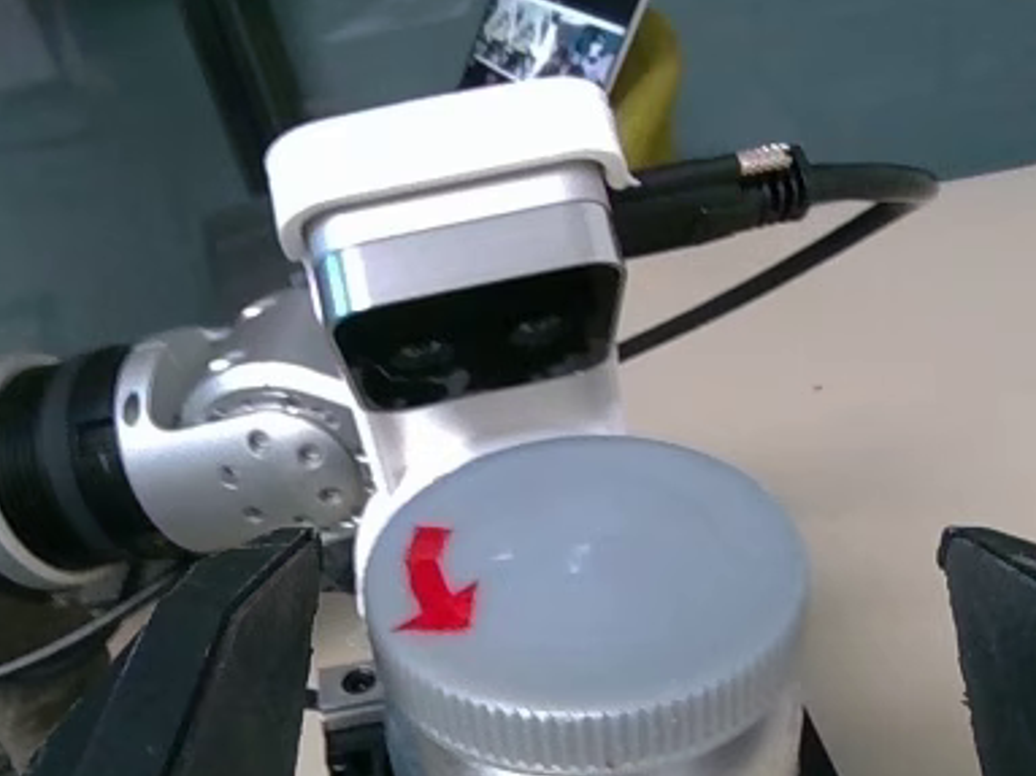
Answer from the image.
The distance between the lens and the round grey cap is 12cm.
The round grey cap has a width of 5cm.
